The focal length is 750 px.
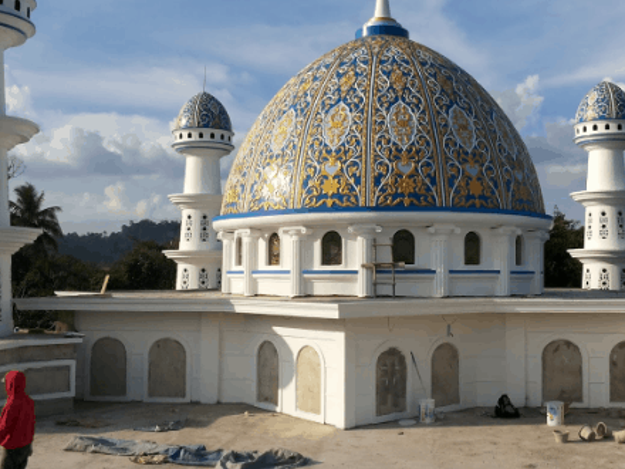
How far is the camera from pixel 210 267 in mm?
35025

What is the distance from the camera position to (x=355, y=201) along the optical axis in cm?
2030

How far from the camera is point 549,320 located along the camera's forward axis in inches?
801

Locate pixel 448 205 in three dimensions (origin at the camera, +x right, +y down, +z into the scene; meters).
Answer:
(3.72, -0.80, 20.30)

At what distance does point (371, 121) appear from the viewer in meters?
21.0

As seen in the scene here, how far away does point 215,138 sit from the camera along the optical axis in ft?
114

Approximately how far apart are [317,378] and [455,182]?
648 cm

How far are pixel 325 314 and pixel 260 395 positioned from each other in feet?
14.8

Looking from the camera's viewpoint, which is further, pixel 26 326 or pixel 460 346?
pixel 26 326

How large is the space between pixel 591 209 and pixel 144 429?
22.8m

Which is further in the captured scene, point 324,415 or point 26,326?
point 26,326

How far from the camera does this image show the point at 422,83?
21.8 m

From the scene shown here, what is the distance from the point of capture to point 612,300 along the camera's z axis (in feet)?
63.6

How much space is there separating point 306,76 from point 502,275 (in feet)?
28.4

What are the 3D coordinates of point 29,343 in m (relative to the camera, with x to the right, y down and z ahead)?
(-6.95, 2.66, 19.26)

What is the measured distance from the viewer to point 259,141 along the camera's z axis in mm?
23360

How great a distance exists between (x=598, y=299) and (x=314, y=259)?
801cm

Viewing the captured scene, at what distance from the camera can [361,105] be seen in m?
21.3

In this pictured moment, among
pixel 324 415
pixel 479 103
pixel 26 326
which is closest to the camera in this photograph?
pixel 324 415

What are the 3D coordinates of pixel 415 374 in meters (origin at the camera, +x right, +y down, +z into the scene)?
(2.67, 3.62, 19.45)

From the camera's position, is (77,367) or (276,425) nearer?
(276,425)

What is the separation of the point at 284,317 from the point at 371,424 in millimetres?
3586

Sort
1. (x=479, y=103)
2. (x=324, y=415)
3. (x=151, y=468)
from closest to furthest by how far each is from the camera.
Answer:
(x=151, y=468), (x=324, y=415), (x=479, y=103)
